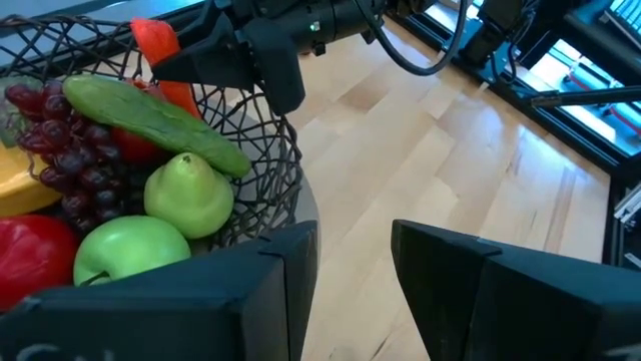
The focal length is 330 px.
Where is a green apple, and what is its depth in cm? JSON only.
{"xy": [136, 244], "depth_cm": 23.0}
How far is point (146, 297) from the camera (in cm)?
3.9
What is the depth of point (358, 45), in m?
0.624
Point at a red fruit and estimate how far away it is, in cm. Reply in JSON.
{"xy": [141, 151], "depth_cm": 27.2}
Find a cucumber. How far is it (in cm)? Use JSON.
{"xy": [112, 101], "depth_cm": 23.0}
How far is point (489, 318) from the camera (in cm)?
6.1
